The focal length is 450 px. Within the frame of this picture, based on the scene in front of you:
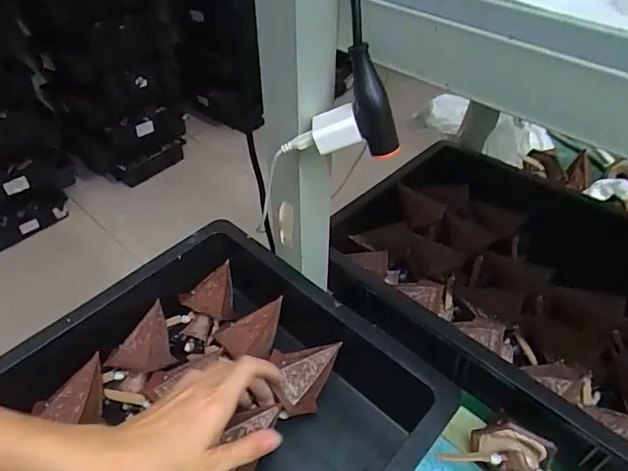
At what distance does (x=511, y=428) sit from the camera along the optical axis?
382 millimetres

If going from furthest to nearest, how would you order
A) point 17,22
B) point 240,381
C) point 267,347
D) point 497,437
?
point 17,22
point 267,347
point 497,437
point 240,381

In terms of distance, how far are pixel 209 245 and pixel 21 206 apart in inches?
51.58

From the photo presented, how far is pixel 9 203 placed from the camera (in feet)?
4.78

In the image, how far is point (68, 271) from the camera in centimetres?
155.8

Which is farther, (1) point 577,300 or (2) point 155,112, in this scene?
(2) point 155,112

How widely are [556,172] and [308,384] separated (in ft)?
1.57

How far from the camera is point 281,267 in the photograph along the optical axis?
455 mm

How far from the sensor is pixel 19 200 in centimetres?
146.0

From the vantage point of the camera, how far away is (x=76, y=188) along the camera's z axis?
1692 millimetres

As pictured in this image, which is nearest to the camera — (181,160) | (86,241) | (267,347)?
(267,347)

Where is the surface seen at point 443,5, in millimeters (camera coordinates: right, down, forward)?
(76, -135, 263)

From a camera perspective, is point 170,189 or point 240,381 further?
point 170,189

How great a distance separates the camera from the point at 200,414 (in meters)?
0.33

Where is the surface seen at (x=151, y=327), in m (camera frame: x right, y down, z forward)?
(-0.163, 0.092, 0.449)

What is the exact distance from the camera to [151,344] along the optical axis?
1.437 ft

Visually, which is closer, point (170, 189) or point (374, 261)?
point (374, 261)

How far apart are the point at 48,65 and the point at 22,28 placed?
0.411 ft

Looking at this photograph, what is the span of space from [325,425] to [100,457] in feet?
0.70

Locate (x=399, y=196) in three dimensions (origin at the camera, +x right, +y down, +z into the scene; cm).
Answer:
(11.1, -5.1, 58.3)

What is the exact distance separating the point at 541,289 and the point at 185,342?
39.9cm

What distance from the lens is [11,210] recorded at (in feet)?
4.82

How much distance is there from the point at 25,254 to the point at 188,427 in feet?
4.85
